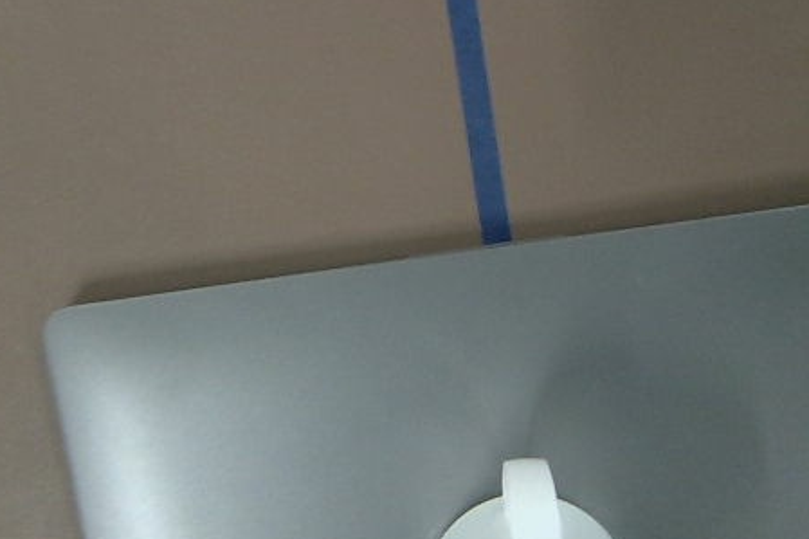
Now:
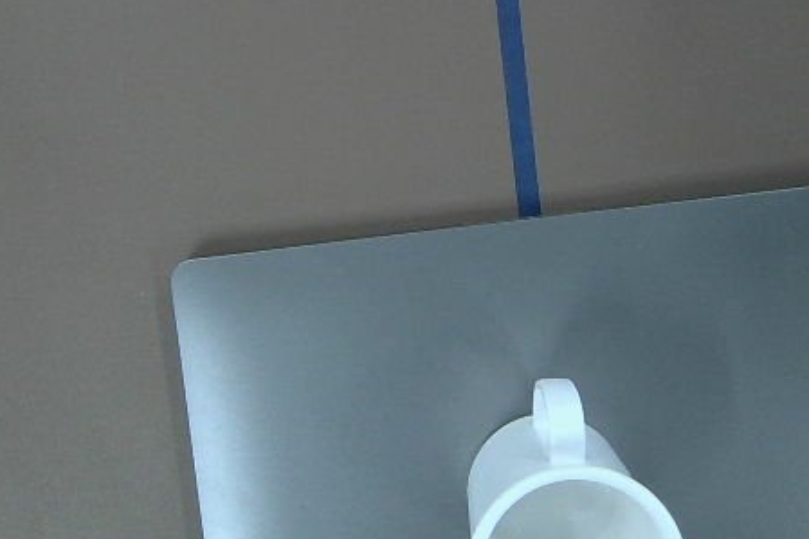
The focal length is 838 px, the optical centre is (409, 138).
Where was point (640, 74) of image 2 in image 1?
[636, 54]
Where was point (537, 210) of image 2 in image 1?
[506, 234]
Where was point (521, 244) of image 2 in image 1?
[485, 279]
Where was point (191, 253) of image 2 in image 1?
[72, 298]
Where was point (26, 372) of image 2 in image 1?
out of view
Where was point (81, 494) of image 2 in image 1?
out of view
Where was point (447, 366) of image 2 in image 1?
[395, 436]
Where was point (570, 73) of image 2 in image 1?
[542, 55]
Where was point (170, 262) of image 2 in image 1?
[44, 310]
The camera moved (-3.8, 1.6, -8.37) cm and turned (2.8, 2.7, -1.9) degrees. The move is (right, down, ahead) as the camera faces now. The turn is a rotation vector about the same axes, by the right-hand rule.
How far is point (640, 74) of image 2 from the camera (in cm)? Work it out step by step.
In image 1: (636, 54)
Lens distortion: small
With the camera's turn undone = (636, 54) rotated by (-2.8, -2.7, 1.9) degrees = (595, 103)
Parallax in x = 595 - 640 = -45 px
Pixels from centre = 595 - 409 = 186 px
Depth = (focal length * move right - pixels from centre * move ahead) / parallax = (838 * (-3.8) - 186 * (-8.37)) / (-45) = (-3184.4 - (-1556.82)) / (-45) = -1627.58 / (-45) = 36.2 cm
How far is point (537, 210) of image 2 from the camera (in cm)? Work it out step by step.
In image 1: (506, 234)
Lens distortion: small
With the camera's turn undone = (506, 234) rotated by (-2.8, -2.7, 1.9) degrees = (463, 278)
Parallax in x = 463 - 537 = -74 px
Pixels from centre = 463 - 409 = 54 px
Depth = (focal length * move right - pixels from centre * move ahead) / parallax = (838 * (-3.8) - 54 * (-8.37)) / (-74) = (-3184.4 - (-451.98)) / (-74) = -2732.42 / (-74) = 36.9 cm
